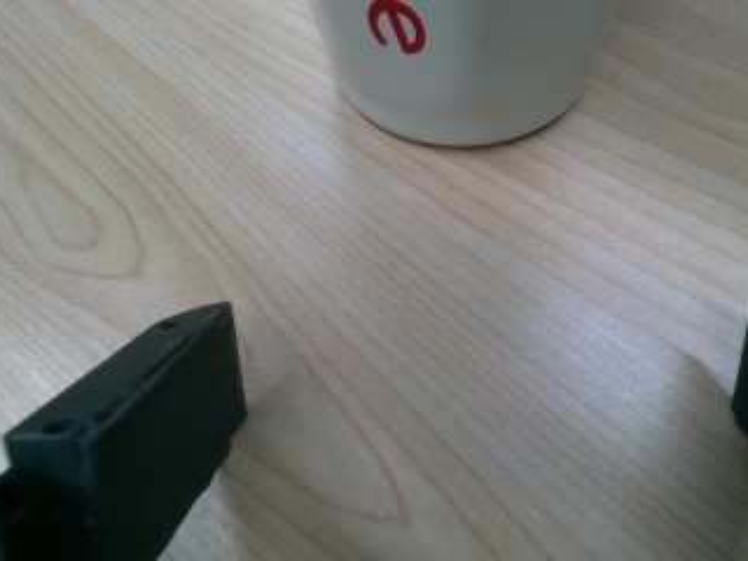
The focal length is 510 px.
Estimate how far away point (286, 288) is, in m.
0.104
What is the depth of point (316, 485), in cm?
8.7
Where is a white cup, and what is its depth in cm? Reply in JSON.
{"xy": [463, 71], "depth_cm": 9.9}
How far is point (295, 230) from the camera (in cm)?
11.0
